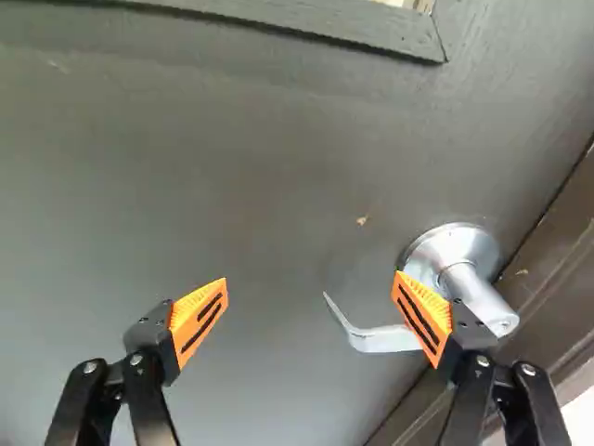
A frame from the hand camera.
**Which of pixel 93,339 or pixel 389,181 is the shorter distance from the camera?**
pixel 389,181

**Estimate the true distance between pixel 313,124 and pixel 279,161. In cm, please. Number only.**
4

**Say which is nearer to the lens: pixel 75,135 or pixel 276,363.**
pixel 75,135

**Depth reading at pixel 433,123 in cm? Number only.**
16

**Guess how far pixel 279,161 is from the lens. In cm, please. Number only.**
18

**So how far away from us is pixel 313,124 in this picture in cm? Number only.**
16

